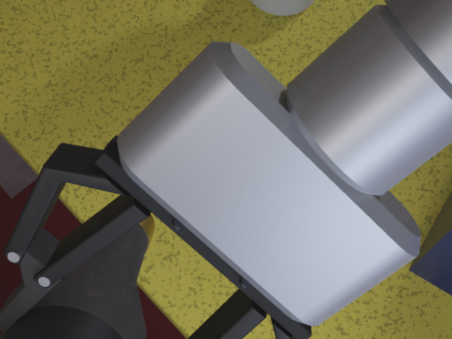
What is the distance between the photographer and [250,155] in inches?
8.63

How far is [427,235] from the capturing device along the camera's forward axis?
63.7cm

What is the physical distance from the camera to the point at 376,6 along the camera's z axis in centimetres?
21.0

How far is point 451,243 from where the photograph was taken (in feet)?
1.75

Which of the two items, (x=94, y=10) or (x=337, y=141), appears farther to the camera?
(x=94, y=10)

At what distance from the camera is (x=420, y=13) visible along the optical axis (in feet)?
0.63

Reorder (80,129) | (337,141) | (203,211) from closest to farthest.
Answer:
(337,141) → (203,211) → (80,129)

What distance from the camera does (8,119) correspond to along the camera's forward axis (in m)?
0.68

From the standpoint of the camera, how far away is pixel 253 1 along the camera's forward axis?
0.74 meters

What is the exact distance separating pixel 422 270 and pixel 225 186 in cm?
43.4

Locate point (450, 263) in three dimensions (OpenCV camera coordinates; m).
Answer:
(0.191, 0.079, 0.564)

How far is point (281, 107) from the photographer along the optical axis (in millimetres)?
216

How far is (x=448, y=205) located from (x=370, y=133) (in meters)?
0.44

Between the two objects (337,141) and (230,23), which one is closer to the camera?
(337,141)

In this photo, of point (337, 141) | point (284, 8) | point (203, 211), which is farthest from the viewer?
point (284, 8)

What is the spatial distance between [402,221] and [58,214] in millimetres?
1360

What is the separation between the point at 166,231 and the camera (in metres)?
0.64

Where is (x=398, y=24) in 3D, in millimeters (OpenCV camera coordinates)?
(52, -43, 198)

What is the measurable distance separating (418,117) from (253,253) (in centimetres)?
7.6

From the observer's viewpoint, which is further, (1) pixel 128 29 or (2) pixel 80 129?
(1) pixel 128 29

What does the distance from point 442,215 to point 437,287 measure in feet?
0.22

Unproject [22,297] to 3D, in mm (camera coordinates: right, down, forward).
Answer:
(-81, 51, 264)

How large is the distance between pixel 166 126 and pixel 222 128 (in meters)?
0.02
